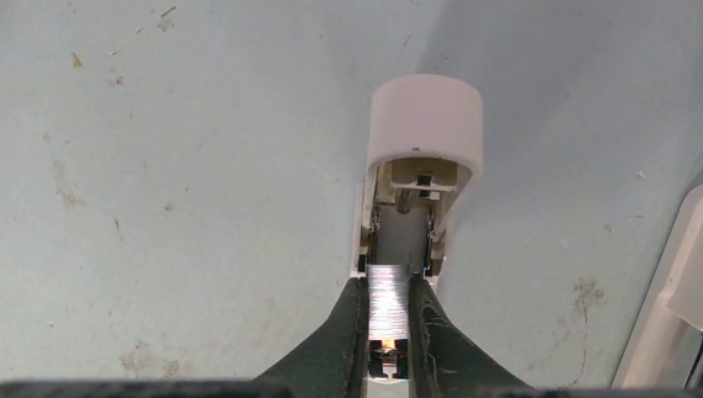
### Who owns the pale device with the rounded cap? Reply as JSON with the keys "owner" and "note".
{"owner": null, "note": "The photo can't show who owns it."}

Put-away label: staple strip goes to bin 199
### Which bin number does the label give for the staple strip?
Bin 199

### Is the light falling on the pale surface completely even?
No, there is a soft shadow across part of the surface toward the upper right.

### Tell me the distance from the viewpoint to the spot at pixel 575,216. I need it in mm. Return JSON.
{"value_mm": 165}

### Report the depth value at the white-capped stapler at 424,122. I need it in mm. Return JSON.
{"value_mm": 100}

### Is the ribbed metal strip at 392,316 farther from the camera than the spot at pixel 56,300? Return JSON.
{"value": false}

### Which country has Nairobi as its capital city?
Nairobi is the capital city of Kenya.

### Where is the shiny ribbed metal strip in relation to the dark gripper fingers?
The shiny ribbed metal strip is between the tips of the two dark gripper fingers.

